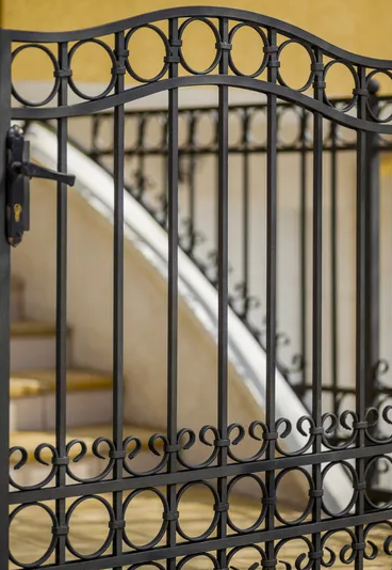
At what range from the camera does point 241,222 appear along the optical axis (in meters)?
9.71

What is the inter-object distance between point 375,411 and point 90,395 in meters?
2.47

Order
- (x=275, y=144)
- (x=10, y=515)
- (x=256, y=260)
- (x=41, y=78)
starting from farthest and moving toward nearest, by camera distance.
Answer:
1. (x=256, y=260)
2. (x=41, y=78)
3. (x=275, y=144)
4. (x=10, y=515)

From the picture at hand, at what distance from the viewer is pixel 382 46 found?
7239mm

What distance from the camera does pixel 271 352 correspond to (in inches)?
153

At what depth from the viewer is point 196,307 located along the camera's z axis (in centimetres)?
624

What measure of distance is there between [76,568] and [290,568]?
0.82m

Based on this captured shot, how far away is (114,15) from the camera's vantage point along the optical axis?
6.13 m

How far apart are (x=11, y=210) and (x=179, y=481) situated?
39.7 inches

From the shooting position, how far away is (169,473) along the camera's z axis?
12.0 ft

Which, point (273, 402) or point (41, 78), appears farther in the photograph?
point (41, 78)

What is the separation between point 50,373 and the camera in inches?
255

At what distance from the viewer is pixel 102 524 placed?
528 centimetres

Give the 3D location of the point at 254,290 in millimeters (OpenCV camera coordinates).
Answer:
(466, 47, 9553)

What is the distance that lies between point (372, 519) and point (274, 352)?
0.76m

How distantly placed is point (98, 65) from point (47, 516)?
2.33 metres

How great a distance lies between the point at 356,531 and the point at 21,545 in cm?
145

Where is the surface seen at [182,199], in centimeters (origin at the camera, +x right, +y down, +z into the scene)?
(-11, -70, 977)

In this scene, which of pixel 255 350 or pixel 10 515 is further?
pixel 255 350

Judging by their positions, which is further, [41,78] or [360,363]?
[41,78]

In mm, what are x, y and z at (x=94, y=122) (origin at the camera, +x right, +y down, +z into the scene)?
(-635, -1014, 7450)

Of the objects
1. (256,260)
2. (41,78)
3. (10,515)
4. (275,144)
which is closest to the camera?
(10,515)

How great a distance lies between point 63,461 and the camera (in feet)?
11.3
